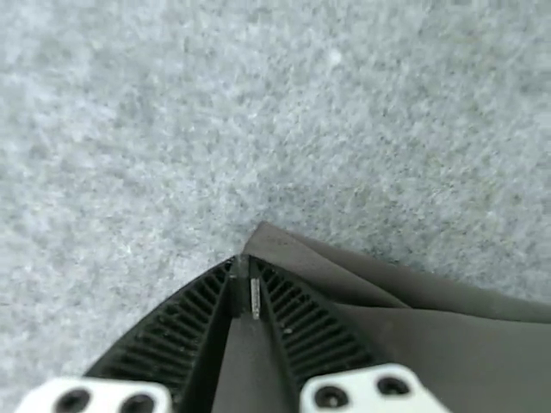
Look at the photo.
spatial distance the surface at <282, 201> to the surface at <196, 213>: 2.7cm
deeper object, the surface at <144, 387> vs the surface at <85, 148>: the surface at <85, 148>
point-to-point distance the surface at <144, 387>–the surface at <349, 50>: 9.7cm
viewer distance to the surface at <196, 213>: 12.1cm
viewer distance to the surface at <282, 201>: 12.2cm
